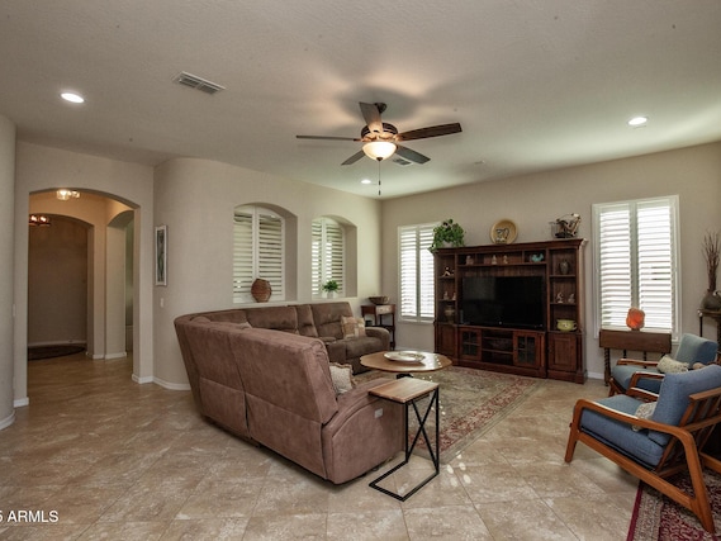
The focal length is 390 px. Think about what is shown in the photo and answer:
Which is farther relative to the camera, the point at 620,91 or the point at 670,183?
the point at 670,183

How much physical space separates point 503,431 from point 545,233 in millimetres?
3368

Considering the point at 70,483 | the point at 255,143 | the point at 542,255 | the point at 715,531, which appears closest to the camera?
the point at 715,531

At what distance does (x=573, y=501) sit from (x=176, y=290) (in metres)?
4.74

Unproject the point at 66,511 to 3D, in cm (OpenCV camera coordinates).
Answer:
(-180, 148, 243)

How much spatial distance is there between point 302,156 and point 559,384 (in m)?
4.49

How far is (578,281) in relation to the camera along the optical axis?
5.11 meters

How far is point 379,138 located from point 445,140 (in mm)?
1439

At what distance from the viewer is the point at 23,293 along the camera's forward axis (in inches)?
176

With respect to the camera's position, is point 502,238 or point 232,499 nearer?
point 232,499

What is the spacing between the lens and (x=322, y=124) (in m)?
3.94

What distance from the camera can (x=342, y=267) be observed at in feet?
24.3

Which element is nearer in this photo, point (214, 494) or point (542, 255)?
point (214, 494)

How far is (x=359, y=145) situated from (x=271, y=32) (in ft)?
7.28

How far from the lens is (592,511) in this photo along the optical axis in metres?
2.30

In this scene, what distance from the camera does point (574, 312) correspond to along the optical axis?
17.6 ft

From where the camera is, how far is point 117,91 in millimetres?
3296

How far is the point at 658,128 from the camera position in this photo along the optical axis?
401 cm

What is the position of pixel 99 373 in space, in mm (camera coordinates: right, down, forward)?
(-3930, 1547, 5949)

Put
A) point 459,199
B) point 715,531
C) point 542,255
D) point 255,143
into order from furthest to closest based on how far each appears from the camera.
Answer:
point 459,199 → point 542,255 → point 255,143 → point 715,531

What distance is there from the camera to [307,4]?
2219mm

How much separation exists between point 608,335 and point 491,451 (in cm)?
276

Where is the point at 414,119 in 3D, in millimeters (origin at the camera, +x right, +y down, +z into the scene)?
(547, -1499, 3810)
